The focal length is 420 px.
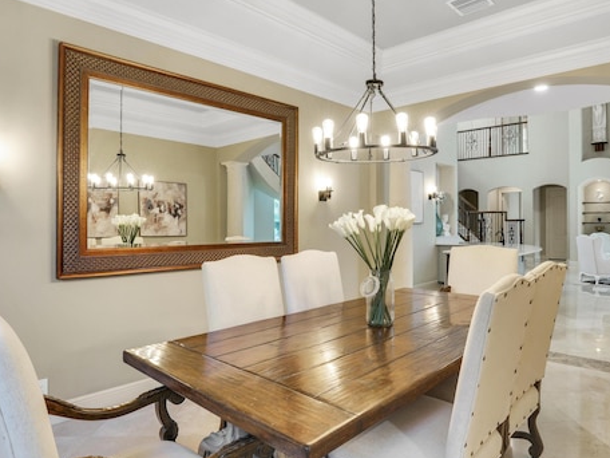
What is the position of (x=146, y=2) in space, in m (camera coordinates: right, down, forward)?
(-1.07, -1.54, 2.89)

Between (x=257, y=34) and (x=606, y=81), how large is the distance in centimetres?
290

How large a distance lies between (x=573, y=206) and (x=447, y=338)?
11438mm

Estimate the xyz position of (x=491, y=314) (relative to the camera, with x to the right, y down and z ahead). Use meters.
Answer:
(0.54, 0.25, 1.18)

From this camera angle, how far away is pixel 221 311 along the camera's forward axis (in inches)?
91.1

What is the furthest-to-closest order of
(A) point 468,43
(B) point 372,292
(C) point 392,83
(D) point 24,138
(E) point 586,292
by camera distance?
(E) point 586,292 → (C) point 392,83 → (A) point 468,43 → (D) point 24,138 → (B) point 372,292

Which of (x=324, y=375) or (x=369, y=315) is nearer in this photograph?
(x=324, y=375)

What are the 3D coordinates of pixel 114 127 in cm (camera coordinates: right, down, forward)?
(-130, -69, 294)

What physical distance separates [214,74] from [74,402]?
2.59 metres

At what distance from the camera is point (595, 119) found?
35.7 ft

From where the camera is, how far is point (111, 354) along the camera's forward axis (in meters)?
2.92

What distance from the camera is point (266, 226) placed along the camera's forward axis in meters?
3.90

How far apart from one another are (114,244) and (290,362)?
186 centimetres

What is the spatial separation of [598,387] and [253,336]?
2.72 m

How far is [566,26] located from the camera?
3013 mm

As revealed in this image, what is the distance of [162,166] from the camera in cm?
323

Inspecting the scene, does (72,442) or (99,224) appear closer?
(72,442)

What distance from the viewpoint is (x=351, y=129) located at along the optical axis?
479cm

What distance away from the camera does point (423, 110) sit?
171 inches

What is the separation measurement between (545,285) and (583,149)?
1189 centimetres

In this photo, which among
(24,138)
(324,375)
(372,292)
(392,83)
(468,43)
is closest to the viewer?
(324,375)

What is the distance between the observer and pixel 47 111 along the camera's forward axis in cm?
267

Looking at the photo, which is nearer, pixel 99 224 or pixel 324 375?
pixel 324 375
